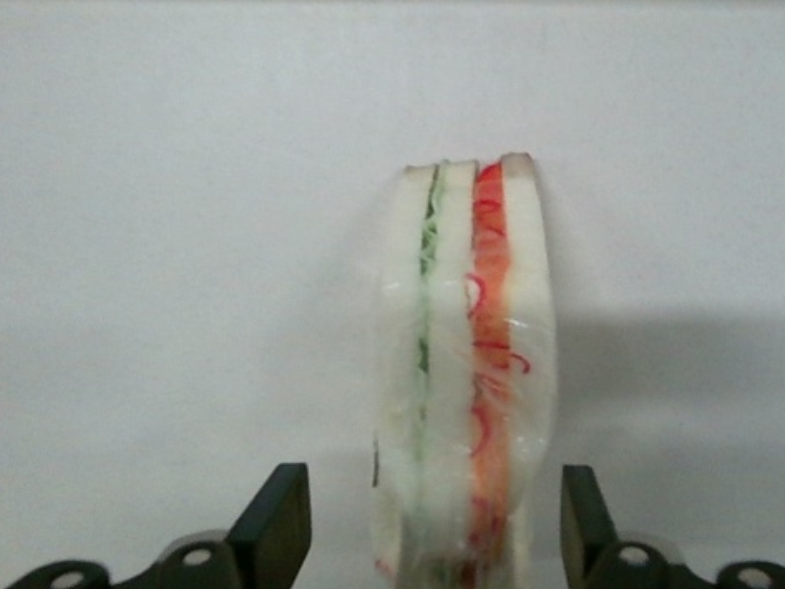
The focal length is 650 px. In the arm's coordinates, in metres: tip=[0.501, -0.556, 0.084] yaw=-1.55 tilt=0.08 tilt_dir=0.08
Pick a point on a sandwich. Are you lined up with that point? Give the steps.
Sandwich: at (460, 374)
Spot straight below the gripper: (439, 481)
Gap right in the image ≈ 0.006 m
Gap up in the image ≈ 0.027 m
Image right, in the arm's axes = (cos(yaw), sin(yaw)) = (cos(-1.55), sin(-1.55)) = (0.021, -1.000)
Image up, in the arm's axes = (-sin(yaw), cos(yaw)) = (1.000, 0.021)
Move = gap right × image right + gap up × image up = 0.006 × (0.021, -1.000) + 0.027 × (1.000, 0.021) = (0.027, -0.005) m
Goal = tip + move = (0.501, -0.556) + (0.027, -0.005) = (0.528, -0.561) m
Distance to move = √(0.027² + (-0.005)²) = 0.027 m
Lined up (within 0.02 m)? 0.027 ≥ 0.02, so no
